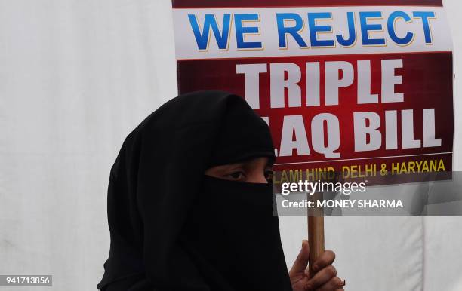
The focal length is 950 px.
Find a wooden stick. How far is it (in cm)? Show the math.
Location: (315, 232)
Endpoints: (313, 274), (317, 193)
Size in the image = sqrt((317 - 313)**2 + (274 - 193)**2) = 81 px
True size ~ 13.0 cm
Distance = focal length * true size / size in the image = 950 * 13.0 / 81 = 152.5 cm
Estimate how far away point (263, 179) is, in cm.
140.7
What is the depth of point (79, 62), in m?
1.875
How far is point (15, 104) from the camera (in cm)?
185.5
